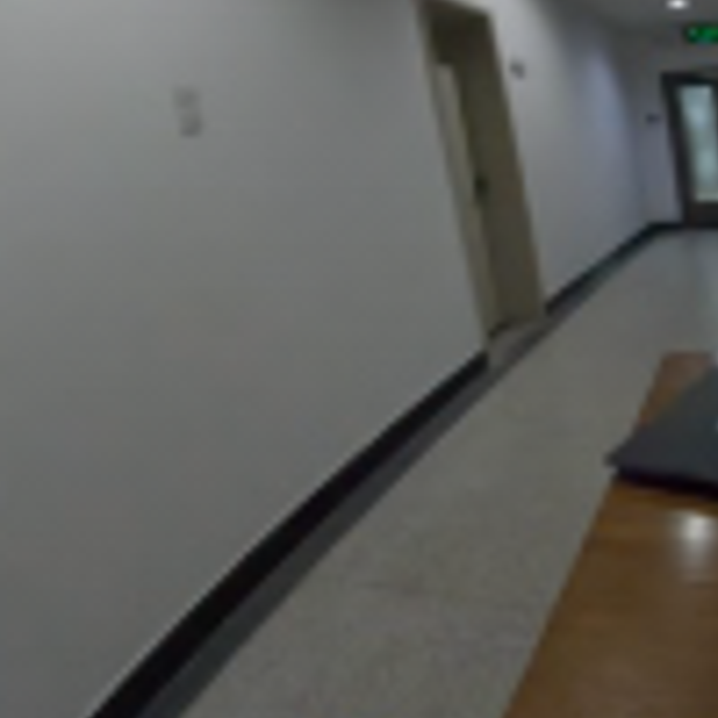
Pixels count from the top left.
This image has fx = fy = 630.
- how far away is the speckled floor located at (405,556) from the camera in this shot
Answer in m. It may not be in the frame, in which case answer "can't see it".
- 1.90 m
- Pixel (484,685) or pixel (700,226), which one's closer?
- pixel (484,685)
- Which is the more faraway one, pixel (197,104) or pixel (455,32)?
- pixel (455,32)
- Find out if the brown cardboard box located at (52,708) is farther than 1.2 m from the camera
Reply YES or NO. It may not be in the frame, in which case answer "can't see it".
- can't see it
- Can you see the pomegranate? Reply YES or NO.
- NO
